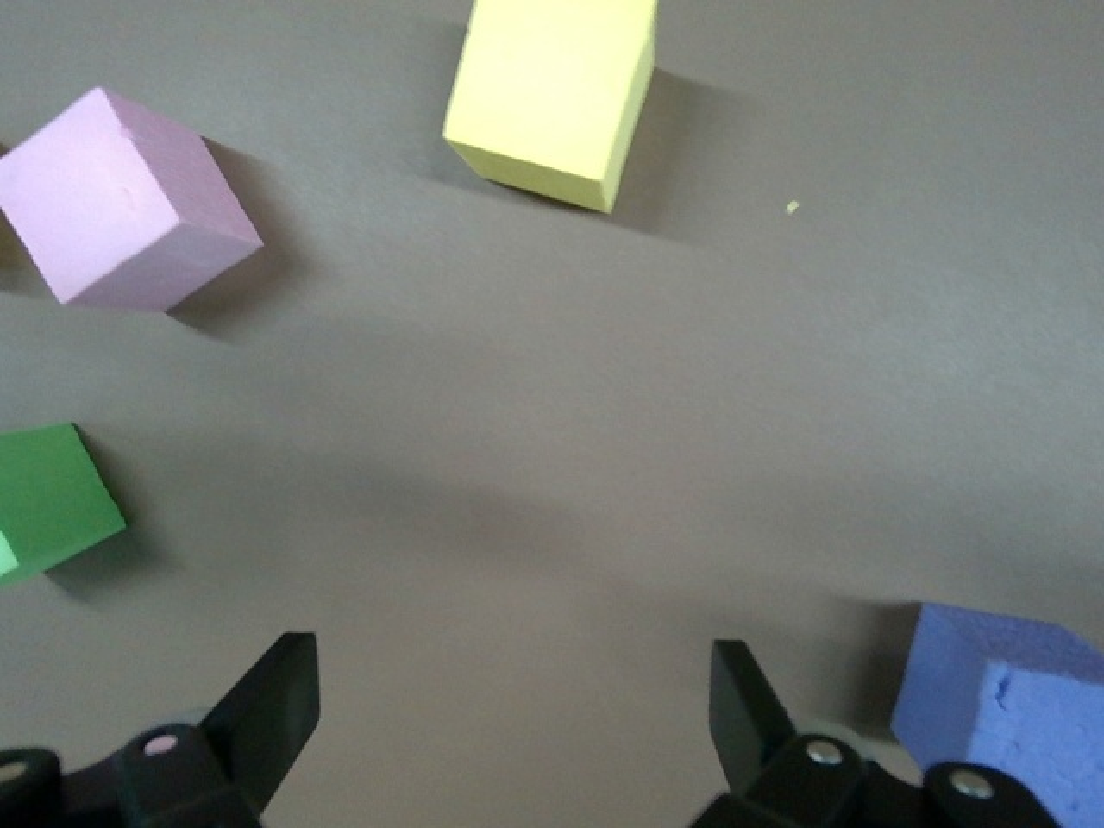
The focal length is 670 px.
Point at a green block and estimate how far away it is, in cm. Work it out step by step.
Location: (50, 502)
Edges: (44, 428), (65, 561)
Apparent size = √((65 − 44)² + (561 − 428)²) = 135 px
Actual size ≈ 6.5 cm
Depth = focal length × actual size ÷ apparent size = 670 × 6.5 ÷ 135 = 32.3 cm
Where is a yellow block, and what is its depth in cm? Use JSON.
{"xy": [552, 95], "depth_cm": 22.8}
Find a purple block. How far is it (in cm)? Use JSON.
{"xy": [1009, 699], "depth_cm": 23.4}
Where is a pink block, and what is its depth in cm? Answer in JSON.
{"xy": [123, 199], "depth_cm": 25.3}
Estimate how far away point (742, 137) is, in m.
0.277
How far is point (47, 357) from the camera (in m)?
0.331
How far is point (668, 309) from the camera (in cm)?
29.0
